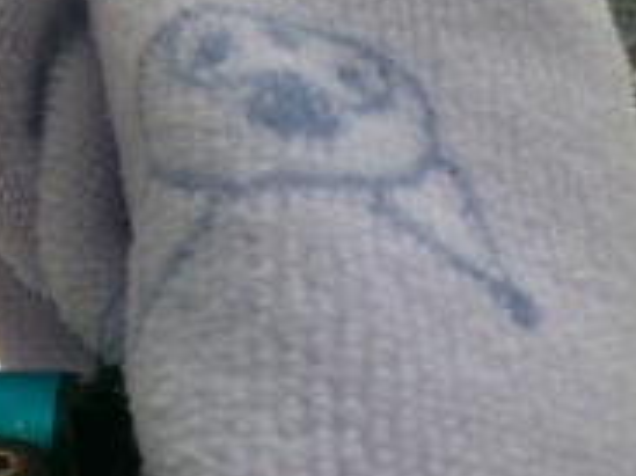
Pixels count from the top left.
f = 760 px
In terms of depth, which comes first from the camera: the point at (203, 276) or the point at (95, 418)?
The point at (203, 276)
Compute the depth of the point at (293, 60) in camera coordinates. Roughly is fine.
63 mm
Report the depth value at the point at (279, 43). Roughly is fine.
64 mm
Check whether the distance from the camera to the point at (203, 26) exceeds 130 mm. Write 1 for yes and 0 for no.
0
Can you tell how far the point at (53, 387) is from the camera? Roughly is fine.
83 mm
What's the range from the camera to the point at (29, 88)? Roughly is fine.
75 mm
